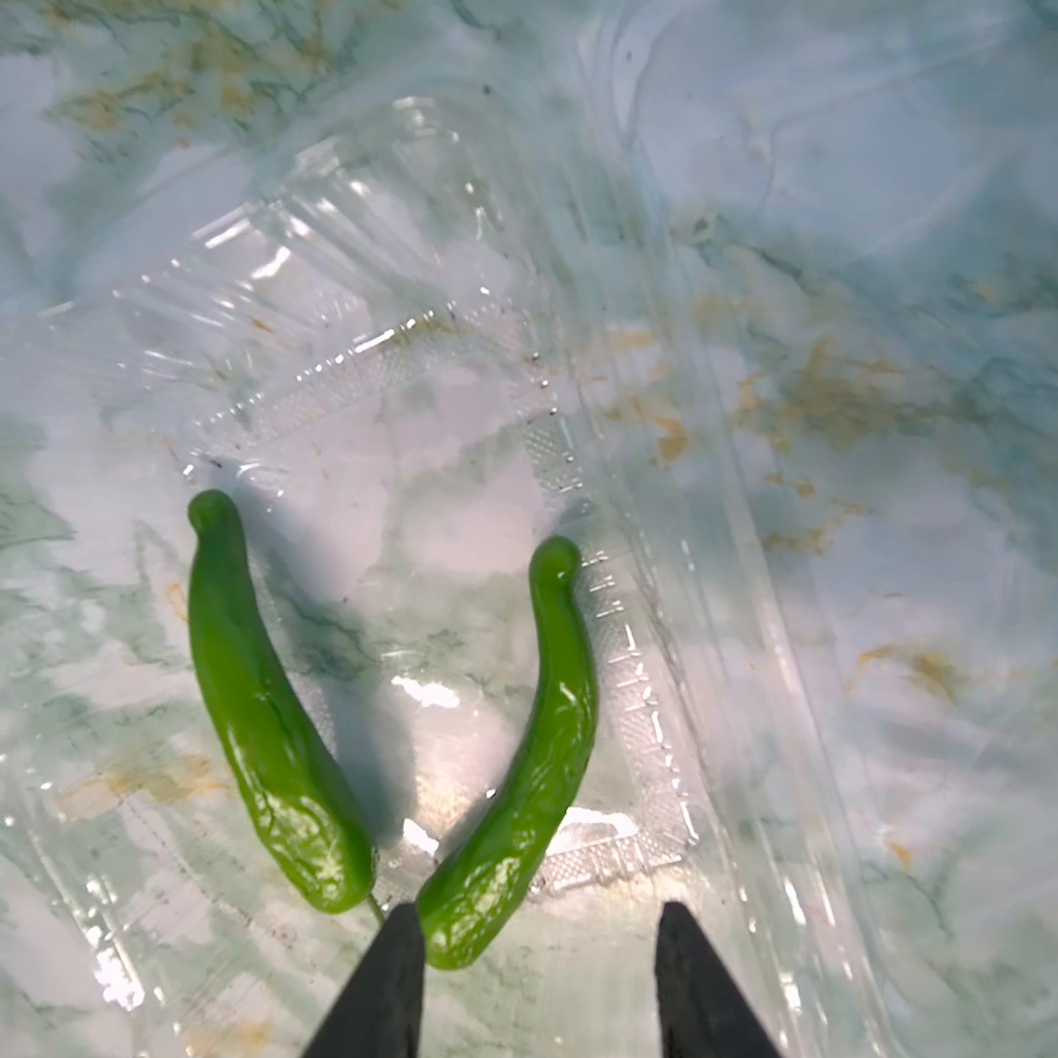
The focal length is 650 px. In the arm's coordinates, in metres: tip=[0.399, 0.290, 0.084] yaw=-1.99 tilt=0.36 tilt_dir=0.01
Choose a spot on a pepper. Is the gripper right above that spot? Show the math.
Pepper: at (534, 747)
Where the gripper would land: (557, 764)
Error right in the image ≈ -0.006 m
Error up in the image ≈ 0.003 m
Image right, in the arm's axes = (cos(yaw), sin(yaw)) = (cos(-1.99), sin(-1.99)) = (-0.407, -0.913)
Image up, in the arm's axes = (-sin(yaw), cos(yaw)) = (0.913, -0.407)
Move = error right · image right + error up · image up = -0.006 · (-0.407, -0.913) + 0.003 · (0.913, -0.407) = (0.005, 0.004) m
Goal = tip + move = (0.399, 0.290) + (0.005, 0.004) = (0.404, 0.294) m
Distance to move = √(0.005² + 0.004²) = 0.006 m
Lined up (within 0.02 m)? 0.006 < 0.02, so yes
